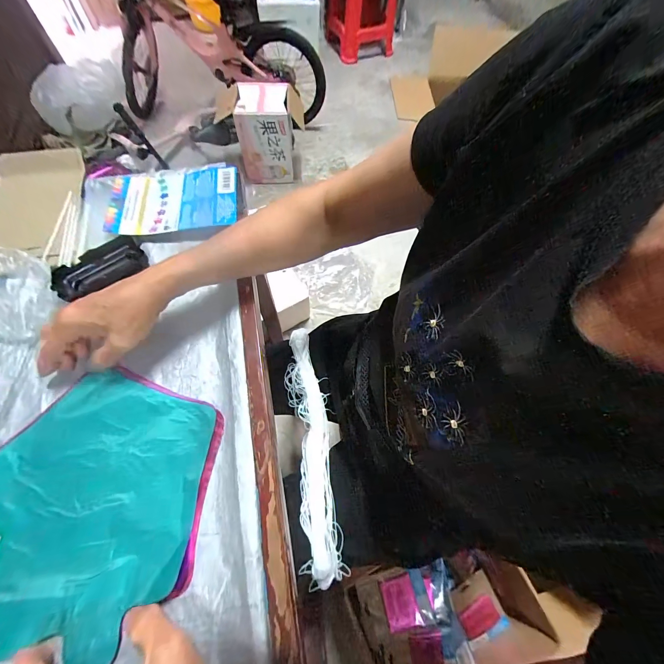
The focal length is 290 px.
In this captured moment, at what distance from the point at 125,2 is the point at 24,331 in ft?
5.191

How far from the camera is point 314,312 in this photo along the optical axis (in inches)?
45.90

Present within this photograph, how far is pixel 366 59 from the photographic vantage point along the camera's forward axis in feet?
6.465

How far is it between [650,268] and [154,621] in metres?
0.405

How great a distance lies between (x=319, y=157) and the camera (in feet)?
5.208

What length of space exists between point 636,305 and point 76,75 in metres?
1.934

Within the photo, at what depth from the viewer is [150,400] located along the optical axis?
0.339 meters

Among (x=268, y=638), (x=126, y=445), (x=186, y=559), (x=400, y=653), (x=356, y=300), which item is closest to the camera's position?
(x=268, y=638)

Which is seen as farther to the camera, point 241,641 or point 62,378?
point 62,378

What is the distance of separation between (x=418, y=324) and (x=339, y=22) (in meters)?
2.794

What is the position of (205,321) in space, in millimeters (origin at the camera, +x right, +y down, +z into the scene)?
(-161, -13, 377)

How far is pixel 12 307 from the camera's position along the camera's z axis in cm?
35.9

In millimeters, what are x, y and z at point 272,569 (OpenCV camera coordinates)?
(-54, 216, 267)

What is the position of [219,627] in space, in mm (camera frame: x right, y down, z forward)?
(-99, 259, 259)

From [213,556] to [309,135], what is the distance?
73.28 inches

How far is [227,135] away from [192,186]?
4.255 ft

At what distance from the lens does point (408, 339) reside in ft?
0.916

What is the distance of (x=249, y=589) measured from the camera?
266 millimetres

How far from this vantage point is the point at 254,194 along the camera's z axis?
1.389 m

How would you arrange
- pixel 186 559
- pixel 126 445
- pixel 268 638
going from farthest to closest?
pixel 126 445, pixel 186 559, pixel 268 638

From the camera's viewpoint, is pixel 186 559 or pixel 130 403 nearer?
pixel 186 559

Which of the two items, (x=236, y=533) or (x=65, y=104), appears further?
(x=65, y=104)

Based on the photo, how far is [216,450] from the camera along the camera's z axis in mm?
318
